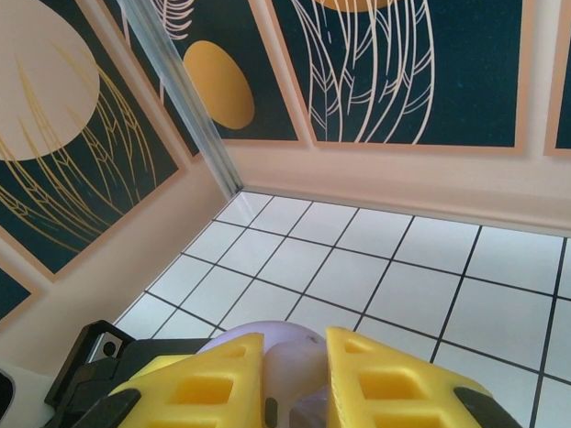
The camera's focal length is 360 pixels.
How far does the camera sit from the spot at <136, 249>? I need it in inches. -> 28.3 in
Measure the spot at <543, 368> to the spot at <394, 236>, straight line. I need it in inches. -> 10.1 in
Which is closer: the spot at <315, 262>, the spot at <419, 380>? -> the spot at <419, 380>
